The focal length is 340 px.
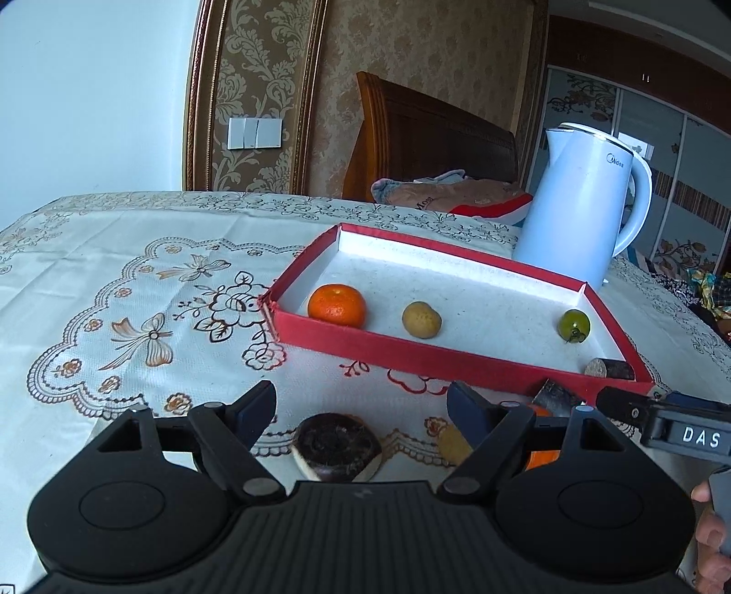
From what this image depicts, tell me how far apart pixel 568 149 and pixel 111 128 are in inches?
37.51

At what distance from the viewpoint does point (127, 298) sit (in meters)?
0.257

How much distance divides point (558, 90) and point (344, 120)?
306.5 cm

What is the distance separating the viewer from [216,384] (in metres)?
0.199

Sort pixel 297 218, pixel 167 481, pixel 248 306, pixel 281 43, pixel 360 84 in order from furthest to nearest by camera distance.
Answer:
pixel 360 84 → pixel 281 43 → pixel 297 218 → pixel 248 306 → pixel 167 481

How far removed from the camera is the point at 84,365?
0.182 m

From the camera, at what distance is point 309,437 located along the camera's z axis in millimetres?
157

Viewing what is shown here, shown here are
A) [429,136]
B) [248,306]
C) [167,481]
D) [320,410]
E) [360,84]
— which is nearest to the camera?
[167,481]

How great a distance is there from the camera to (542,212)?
16.21 inches

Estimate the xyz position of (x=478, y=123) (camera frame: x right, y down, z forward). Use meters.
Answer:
(0.689, -1.070, 1.747)

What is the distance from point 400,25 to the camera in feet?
3.502

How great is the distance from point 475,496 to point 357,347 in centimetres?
17.4

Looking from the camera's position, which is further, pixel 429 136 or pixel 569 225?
pixel 429 136

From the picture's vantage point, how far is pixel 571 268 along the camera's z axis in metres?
0.401

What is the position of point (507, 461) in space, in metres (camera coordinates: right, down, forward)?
(0.034, 0.037, 0.069)

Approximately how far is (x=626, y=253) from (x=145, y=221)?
87.97 inches

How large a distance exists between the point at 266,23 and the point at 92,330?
0.923 m

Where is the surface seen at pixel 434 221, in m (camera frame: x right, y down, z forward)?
(0.131, -0.149, 0.595)

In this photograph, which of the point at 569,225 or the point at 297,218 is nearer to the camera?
the point at 569,225

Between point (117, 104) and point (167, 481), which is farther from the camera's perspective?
point (117, 104)

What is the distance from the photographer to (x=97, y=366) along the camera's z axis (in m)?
0.185

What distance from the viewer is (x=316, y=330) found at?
22.5 cm

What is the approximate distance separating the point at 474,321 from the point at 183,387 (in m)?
0.249
